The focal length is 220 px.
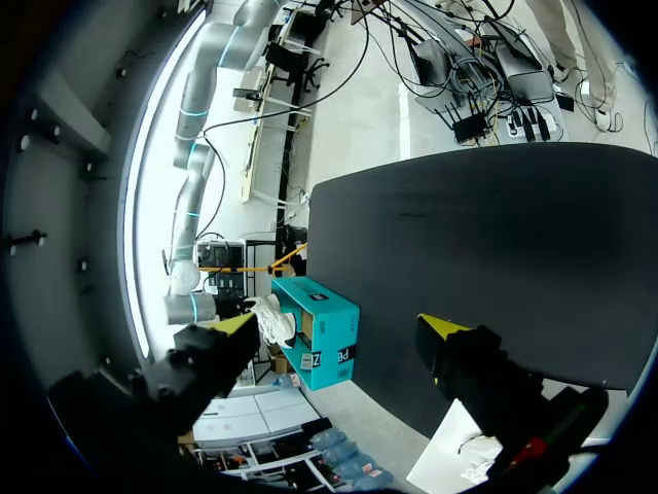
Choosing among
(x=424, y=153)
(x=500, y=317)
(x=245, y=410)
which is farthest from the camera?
(x=245, y=410)

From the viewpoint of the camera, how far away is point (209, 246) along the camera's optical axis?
2.545 meters

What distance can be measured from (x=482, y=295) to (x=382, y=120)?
68.05 inches

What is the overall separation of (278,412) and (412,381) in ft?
9.884

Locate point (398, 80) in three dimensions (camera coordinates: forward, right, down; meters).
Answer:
(1.419, 0.551, -1.380)

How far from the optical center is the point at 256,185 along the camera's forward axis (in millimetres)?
3215

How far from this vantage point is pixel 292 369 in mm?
3078

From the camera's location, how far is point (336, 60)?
88.80 inches

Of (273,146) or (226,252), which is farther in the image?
(273,146)

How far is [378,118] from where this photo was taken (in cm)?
165.9

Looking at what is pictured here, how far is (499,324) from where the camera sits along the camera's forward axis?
28.5cm

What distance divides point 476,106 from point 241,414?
13.034 ft

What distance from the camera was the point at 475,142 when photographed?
2.801ft

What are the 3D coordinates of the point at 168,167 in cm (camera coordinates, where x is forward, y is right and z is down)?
(236.5, -245.3, -110.5)

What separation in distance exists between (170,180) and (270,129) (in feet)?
6.054

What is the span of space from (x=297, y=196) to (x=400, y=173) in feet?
8.800

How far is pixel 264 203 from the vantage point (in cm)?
326.6

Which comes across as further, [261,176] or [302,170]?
[261,176]

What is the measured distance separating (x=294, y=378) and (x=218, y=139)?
3.870m

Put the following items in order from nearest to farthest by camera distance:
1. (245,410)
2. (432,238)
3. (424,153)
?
(432,238), (424,153), (245,410)

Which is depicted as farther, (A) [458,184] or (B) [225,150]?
(B) [225,150]

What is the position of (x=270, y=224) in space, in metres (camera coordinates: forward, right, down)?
(3.357, -1.007, -0.274)

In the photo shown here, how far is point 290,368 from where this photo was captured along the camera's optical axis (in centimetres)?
307.4
